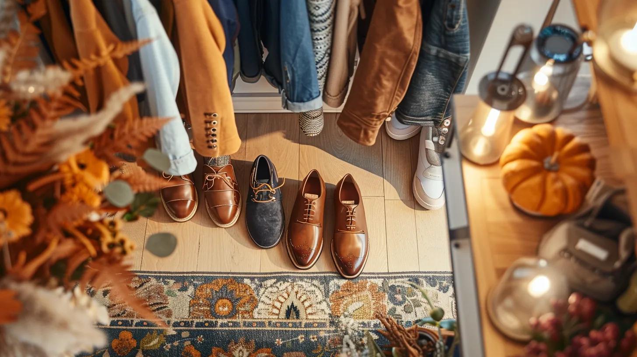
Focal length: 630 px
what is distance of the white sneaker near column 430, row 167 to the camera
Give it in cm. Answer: 168.3
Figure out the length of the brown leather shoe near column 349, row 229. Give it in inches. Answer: 10.7
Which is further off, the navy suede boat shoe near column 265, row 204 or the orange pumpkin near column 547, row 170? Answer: navy suede boat shoe
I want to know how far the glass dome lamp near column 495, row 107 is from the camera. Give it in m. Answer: 0.982
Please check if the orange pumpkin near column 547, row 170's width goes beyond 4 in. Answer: Yes
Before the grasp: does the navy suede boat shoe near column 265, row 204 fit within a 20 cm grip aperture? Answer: Yes
